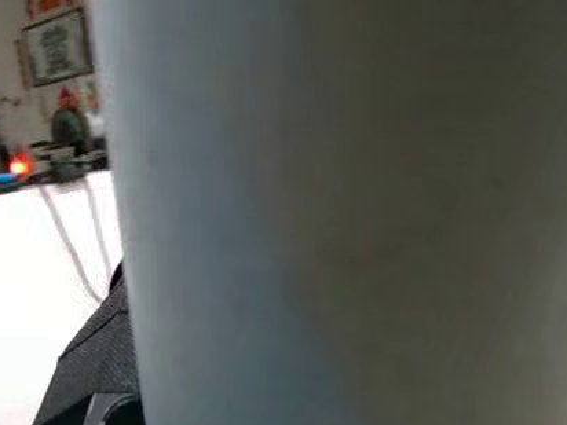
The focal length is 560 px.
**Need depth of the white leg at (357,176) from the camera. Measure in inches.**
1.9 in, roughly.

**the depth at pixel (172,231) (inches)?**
Close to 2.0 in.

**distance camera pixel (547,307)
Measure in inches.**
Roughly 2.0 in from the viewpoint.

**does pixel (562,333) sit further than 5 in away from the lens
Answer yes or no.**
no

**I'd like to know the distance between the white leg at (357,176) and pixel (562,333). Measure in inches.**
It's about 0.9 in.

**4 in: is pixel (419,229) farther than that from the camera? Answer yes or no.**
no

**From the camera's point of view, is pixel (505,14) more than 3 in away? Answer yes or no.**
no

